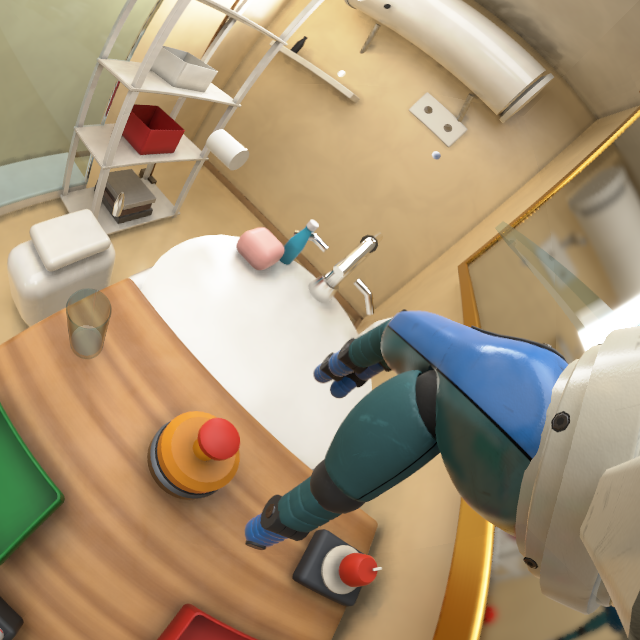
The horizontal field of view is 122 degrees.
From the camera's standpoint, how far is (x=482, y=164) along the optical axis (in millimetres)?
1612

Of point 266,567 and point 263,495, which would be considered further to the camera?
point 263,495

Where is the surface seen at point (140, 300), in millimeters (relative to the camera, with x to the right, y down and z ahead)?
(-273, -30, 401)

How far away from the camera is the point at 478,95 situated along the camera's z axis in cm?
128.5

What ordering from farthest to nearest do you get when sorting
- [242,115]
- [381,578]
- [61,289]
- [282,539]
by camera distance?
[242,115], [61,289], [381,578], [282,539]

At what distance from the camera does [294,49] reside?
157.0cm

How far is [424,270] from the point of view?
6.764 feet

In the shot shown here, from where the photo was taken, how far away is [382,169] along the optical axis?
6.232ft

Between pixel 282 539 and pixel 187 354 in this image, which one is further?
pixel 187 354

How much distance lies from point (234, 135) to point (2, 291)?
83.40 inches

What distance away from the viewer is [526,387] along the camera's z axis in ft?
0.173

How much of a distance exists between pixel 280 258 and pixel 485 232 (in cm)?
135.3

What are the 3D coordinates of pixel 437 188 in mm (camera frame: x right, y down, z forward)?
(802, -897, 1812)

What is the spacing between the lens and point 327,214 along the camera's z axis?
2206 millimetres

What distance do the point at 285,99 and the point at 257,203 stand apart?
0.915 metres

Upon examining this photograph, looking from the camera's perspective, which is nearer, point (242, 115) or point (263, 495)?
point (263, 495)

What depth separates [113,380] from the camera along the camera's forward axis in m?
0.313

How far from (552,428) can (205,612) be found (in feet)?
1.297

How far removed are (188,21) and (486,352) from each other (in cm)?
241.3

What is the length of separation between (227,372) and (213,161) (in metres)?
2.580

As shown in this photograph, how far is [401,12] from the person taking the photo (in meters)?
1.054

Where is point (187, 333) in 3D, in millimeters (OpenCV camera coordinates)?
(-205, 21, 435)

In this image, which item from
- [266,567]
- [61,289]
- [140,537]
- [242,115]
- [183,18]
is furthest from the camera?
[242,115]
